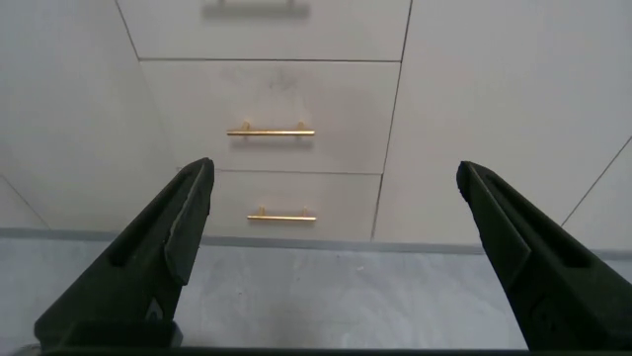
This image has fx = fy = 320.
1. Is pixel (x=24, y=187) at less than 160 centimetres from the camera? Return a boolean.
True
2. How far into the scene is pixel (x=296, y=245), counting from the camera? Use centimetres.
87.1
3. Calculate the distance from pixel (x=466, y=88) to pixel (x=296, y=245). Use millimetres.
562
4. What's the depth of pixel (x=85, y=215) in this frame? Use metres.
0.813
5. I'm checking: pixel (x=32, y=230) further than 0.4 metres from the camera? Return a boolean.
True
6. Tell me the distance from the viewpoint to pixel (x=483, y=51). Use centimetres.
48.1
